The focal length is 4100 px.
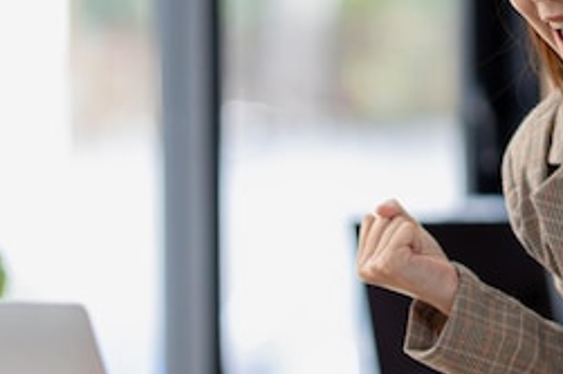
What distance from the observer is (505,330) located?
3.67 m

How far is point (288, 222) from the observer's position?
8.36 m

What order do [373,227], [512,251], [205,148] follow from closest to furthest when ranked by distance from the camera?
1. [373,227]
2. [512,251]
3. [205,148]

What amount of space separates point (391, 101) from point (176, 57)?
0.68 metres

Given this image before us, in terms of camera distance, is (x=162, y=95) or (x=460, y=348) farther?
(x=162, y=95)

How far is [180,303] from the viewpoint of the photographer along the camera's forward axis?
322 inches

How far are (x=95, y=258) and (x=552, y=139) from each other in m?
4.17

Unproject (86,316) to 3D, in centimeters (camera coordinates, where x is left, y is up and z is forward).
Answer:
(14, -9, 294)

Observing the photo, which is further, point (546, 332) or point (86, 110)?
point (86, 110)

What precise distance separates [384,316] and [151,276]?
1.75 m

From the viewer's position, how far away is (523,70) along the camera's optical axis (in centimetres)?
868

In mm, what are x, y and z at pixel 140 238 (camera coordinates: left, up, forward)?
(281, -103, 8155)

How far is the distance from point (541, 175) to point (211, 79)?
4327 mm

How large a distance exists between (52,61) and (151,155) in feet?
1.11

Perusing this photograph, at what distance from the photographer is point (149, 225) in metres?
8.17

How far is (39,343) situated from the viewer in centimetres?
300

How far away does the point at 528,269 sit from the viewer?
6.91m

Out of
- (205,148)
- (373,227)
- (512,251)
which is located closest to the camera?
(373,227)

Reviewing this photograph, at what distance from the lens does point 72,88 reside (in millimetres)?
7981

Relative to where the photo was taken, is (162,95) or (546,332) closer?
(546,332)

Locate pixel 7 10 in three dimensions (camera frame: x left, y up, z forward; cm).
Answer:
(52, 34, 782)

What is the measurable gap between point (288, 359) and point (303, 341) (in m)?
0.05

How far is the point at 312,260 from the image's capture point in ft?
27.5
